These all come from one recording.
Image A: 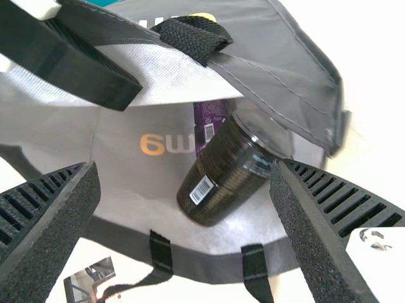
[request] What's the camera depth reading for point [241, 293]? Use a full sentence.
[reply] The picture puts point [241, 293] at a depth of 10.5 in.
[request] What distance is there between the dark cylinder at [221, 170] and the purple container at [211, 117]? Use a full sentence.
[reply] The real-world distance between the dark cylinder at [221, 170] and the purple container at [211, 117] is approximately 4.2 in.
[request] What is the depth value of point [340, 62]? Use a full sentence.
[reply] Relative to the camera, point [340, 62] sits at a depth of 12.9 in.
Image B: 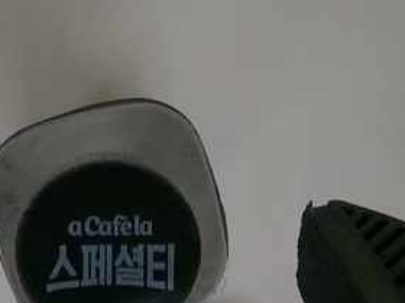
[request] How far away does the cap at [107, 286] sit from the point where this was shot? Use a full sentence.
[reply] Measured from the camera, the cap at [107, 286] is 4.6 in away.
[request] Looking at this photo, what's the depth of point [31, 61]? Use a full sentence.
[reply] Looking through the camera, point [31, 61] is about 10.7 in away.
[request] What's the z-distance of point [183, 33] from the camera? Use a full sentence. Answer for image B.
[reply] Measured from the camera, point [183, 33] is 11.1 in away.
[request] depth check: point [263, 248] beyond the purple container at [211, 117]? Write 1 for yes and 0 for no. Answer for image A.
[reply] 0
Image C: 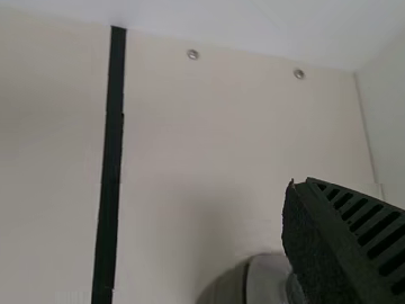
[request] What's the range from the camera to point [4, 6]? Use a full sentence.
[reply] Looking through the camera, point [4, 6] is about 18.4 in away.
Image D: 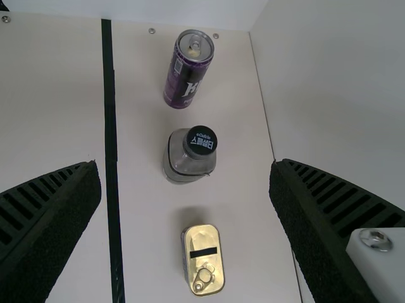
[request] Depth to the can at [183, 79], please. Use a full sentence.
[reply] The distance from the camera to the can at [183, 79] is 15.0 in.
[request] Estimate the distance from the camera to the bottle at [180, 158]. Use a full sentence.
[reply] The bottle at [180, 158] appears at a camera distance of 12.6 in.
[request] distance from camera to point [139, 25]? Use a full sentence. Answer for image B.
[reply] The picture puts point [139, 25] at a depth of 11.0 in.
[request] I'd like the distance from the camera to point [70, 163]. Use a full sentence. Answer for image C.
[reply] Measured from the camera, point [70, 163] is 16.4 in away.
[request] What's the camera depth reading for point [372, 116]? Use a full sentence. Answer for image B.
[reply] The picture puts point [372, 116] at a depth of 11.8 in.
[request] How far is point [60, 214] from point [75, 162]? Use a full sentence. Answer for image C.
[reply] The segment joining point [60, 214] and point [75, 162] has a length of 2.1 in.
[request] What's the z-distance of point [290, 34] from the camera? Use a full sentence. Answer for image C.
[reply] As far as I can tell, point [290, 34] is 21.1 in from the camera.
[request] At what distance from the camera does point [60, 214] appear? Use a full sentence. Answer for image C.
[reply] From where the picture was taken, point [60, 214] is about 15.5 in away.
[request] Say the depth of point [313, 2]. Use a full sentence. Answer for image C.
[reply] The camera depth at point [313, 2] is 19.4 in.
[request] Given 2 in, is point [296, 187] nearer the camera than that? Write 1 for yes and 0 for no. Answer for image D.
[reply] 0
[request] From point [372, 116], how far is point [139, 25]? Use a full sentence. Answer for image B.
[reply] In the real scene, point [372, 116] and point [139, 25] are separated by 5.0 in, point to point.
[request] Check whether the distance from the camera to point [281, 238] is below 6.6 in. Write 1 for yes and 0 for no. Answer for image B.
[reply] 0
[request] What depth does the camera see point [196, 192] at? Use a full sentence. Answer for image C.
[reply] The estimated depth of point [196, 192] from the camera is 17.8 in.
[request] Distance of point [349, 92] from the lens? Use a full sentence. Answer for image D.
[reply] Point [349, 92] appears at a camera distance of 13.4 in.
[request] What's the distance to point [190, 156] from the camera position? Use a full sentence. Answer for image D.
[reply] Looking through the camera, point [190, 156] is about 11.9 in away.
